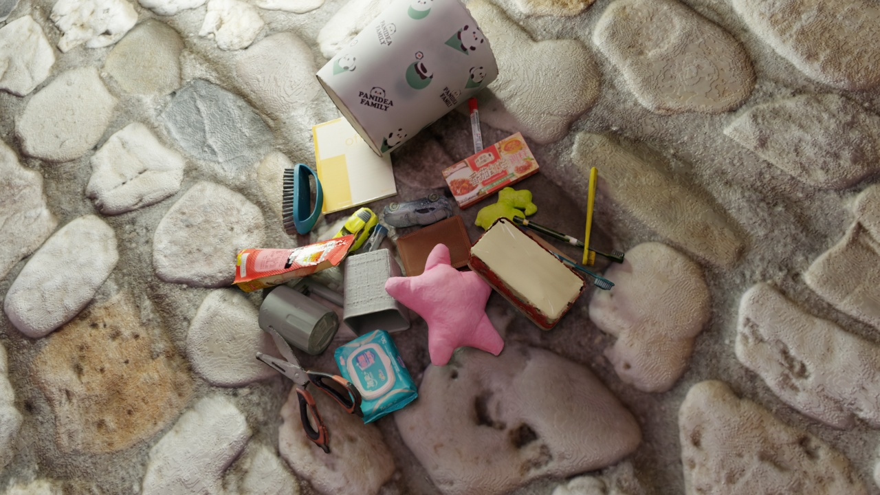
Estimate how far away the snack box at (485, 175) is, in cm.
108.9
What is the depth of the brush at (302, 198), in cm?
115.0
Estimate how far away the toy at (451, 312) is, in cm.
97.5
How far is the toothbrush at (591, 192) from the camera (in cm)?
101.1
